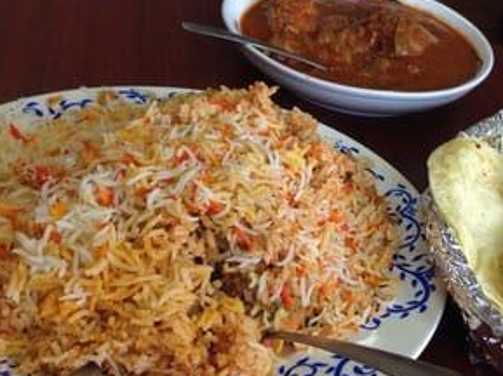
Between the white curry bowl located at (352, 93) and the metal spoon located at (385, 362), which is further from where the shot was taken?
the white curry bowl
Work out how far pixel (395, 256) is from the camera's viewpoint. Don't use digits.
seventy-five centimetres
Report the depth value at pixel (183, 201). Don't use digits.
sixty-nine centimetres
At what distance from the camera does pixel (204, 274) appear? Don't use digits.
sixty-seven centimetres
